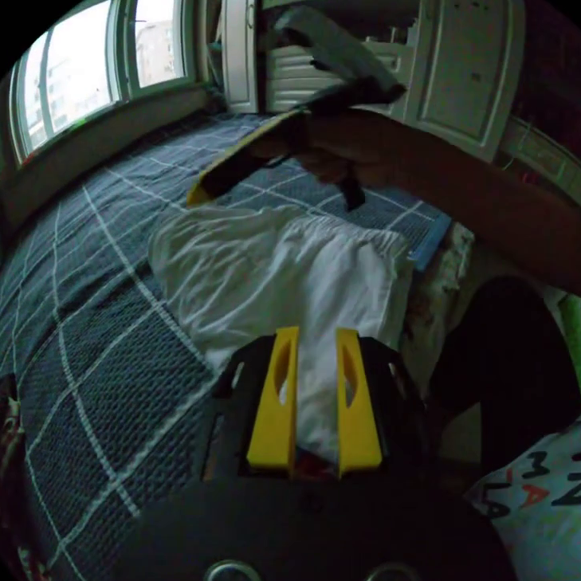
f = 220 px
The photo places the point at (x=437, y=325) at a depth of 33 centimetres.
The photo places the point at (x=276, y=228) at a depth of 42 centimetres.
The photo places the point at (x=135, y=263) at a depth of 45 centimetres.
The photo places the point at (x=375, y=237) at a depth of 39 centimetres.
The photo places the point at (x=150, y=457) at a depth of 19 centimetres.
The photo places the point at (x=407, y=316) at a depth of 34 centimetres.
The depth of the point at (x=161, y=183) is 80 centimetres.
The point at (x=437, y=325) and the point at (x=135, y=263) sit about 62 centimetres from each other.
